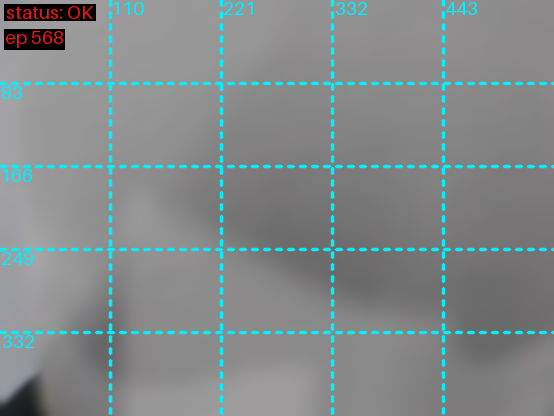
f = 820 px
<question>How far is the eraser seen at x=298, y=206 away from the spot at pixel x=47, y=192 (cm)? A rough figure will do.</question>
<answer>3 centimeters</answer>
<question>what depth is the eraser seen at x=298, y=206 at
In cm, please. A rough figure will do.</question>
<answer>9 centimeters</answer>
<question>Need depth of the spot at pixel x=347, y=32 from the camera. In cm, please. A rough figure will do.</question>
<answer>9 centimeters</answer>
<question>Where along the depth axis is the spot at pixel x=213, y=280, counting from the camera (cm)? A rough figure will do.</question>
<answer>9 centimeters</answer>
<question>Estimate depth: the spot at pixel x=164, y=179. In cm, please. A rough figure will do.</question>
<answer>9 centimeters</answer>
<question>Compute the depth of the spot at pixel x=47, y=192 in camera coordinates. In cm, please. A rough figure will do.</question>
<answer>9 centimeters</answer>
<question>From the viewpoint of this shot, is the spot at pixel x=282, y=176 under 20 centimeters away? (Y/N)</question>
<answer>Y</answer>
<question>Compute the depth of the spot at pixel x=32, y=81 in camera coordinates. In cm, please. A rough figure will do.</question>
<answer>9 centimeters</answer>
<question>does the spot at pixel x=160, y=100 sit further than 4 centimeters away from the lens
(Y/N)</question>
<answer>Y</answer>
